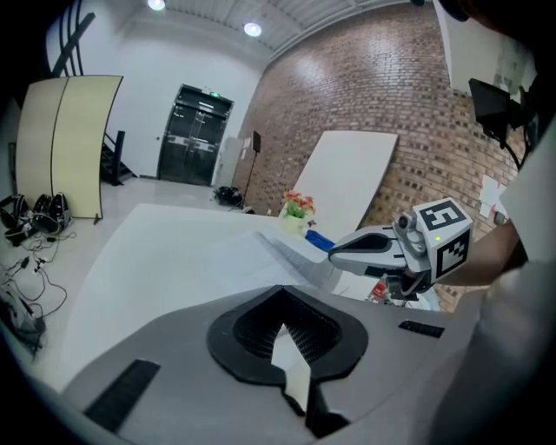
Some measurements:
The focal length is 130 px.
A string stretched from the point at 193,201 to the point at 237,178 would measure 1.48 meters.
Relative to the camera, the point at 237,178 sits at a depth of 3.75 meters.
From the look of it, the point at 195,198 is 3.01 meters from the camera.
From the point at 194,132 to the point at 351,149 it is 4.87 meters.
In camera coordinates, the point at 193,201 has a depth of 2.80 meters.
